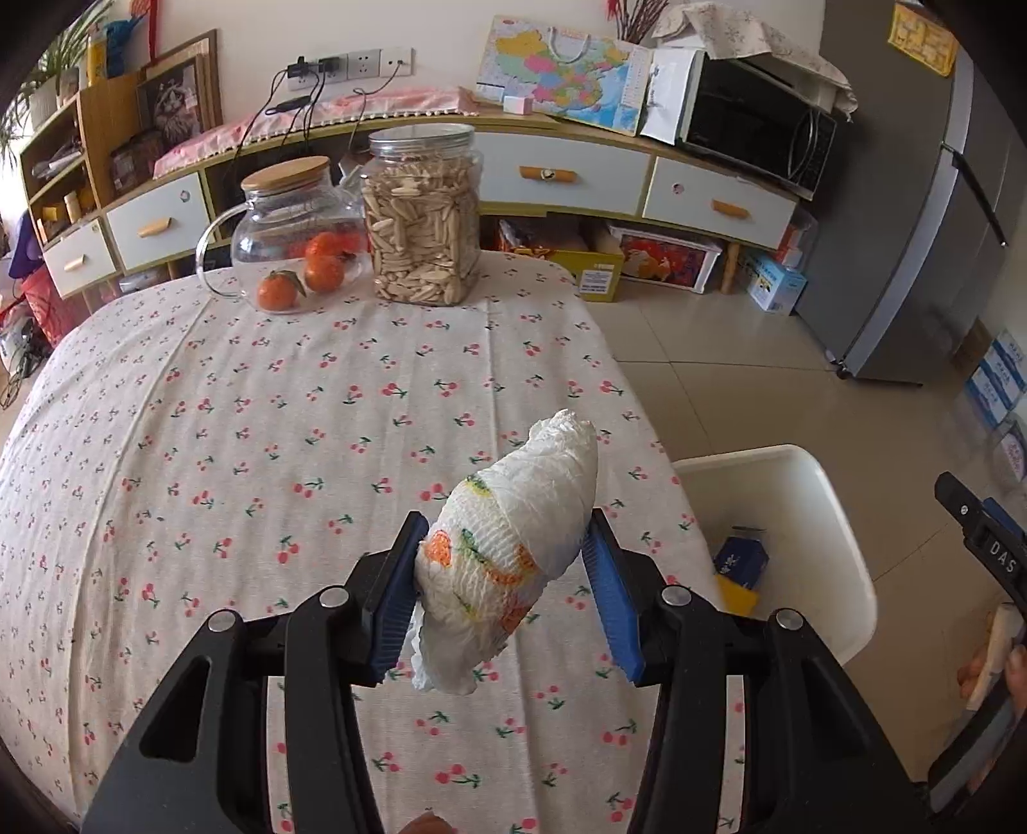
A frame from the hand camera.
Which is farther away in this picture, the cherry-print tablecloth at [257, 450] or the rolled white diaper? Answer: the cherry-print tablecloth
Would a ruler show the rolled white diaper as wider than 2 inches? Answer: no
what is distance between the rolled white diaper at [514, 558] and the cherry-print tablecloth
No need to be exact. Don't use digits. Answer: nine inches
